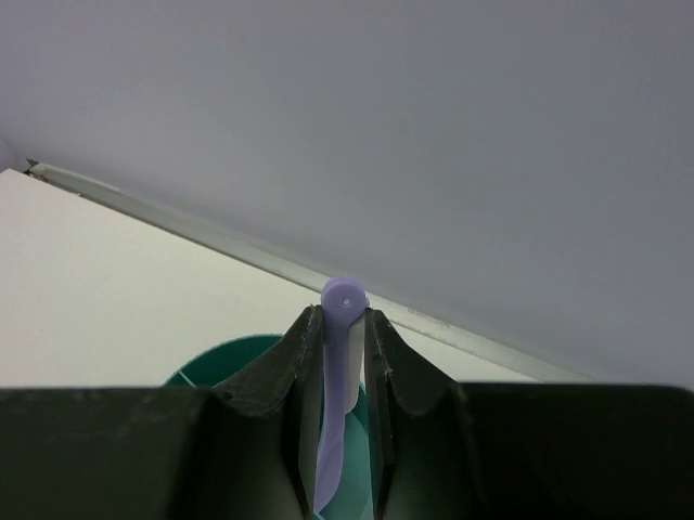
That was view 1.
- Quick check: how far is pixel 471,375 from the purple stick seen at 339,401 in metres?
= 0.238
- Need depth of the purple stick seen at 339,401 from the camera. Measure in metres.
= 0.157
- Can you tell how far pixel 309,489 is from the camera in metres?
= 0.092
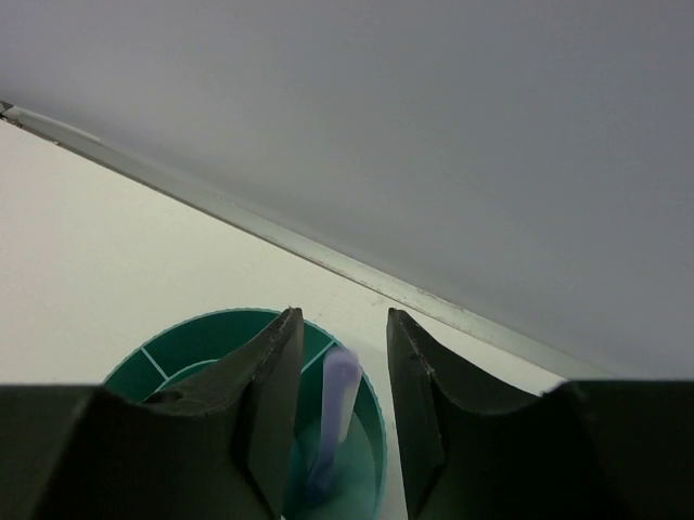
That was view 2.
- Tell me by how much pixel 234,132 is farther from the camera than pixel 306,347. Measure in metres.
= 0.147
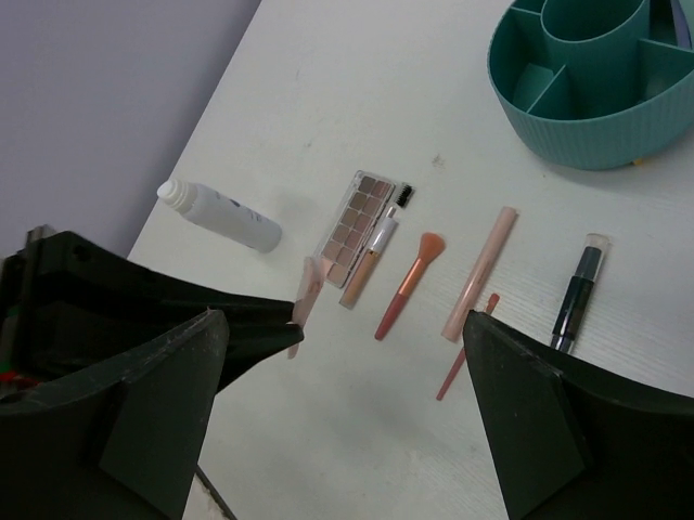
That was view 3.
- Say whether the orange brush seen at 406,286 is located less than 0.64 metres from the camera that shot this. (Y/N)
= Y.
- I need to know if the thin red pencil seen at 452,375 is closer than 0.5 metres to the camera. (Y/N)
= Y.
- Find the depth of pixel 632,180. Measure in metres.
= 0.339
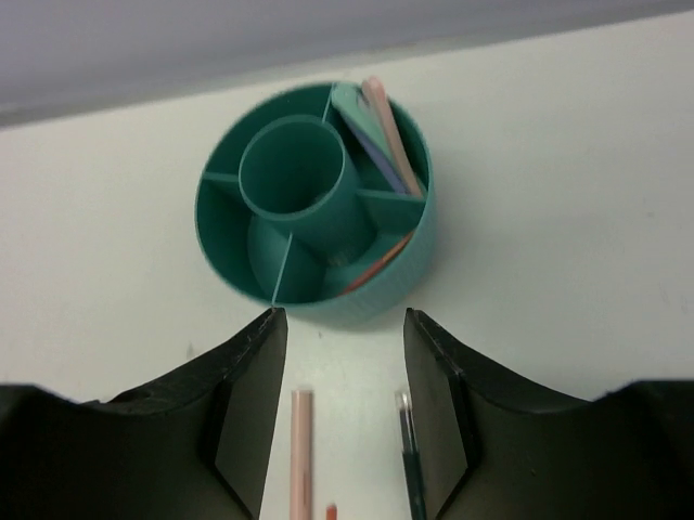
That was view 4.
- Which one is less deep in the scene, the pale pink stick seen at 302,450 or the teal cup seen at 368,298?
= teal cup
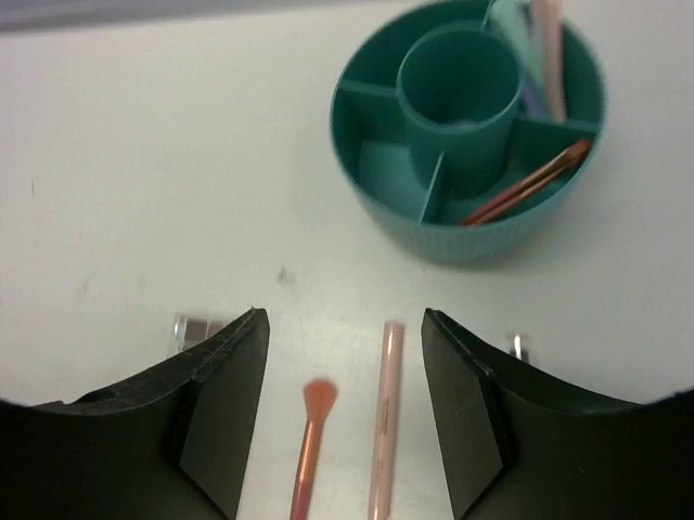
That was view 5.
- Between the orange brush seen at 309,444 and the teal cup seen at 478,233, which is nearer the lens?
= teal cup
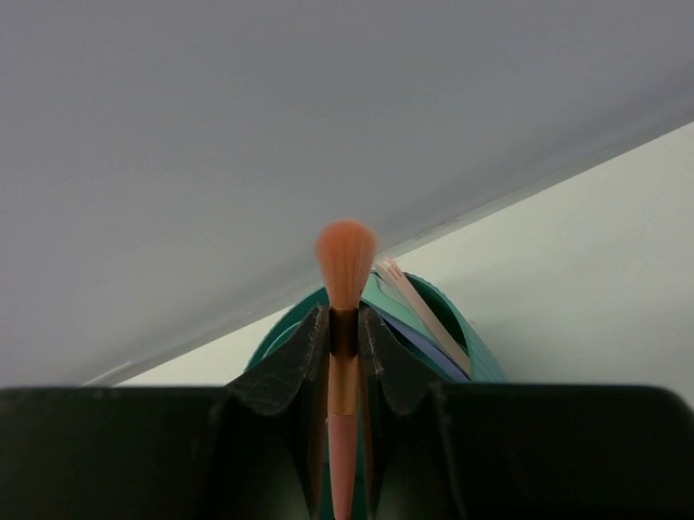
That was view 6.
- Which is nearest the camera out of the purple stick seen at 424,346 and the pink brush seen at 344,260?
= pink brush
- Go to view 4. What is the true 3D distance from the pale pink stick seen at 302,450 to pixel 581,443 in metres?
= 0.285
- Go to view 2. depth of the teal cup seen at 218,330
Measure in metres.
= 0.242
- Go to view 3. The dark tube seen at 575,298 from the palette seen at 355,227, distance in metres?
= 0.234
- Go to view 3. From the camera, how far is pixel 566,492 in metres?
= 0.078
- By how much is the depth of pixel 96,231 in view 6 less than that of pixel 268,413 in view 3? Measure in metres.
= 0.067
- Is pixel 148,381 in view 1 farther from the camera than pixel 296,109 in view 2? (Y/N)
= Y.
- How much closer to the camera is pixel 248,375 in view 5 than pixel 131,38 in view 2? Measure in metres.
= 0.238
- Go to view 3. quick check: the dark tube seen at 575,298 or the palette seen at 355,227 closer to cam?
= dark tube
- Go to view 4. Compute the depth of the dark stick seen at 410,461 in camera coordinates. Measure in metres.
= 0.272
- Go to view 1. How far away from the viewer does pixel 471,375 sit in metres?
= 0.362
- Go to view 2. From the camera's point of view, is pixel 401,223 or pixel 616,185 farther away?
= pixel 401,223
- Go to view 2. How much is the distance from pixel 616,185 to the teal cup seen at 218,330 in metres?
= 0.234
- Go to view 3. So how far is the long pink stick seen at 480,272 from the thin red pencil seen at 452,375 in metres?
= 0.094
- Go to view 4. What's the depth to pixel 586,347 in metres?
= 0.273
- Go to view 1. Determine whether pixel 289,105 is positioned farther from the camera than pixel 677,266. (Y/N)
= Y.
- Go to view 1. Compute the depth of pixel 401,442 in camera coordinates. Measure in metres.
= 0.047
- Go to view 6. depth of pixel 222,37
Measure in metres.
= 0.283
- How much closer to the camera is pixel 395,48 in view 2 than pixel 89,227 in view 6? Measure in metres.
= 0.164
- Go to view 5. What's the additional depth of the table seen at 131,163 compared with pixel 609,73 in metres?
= 0.084
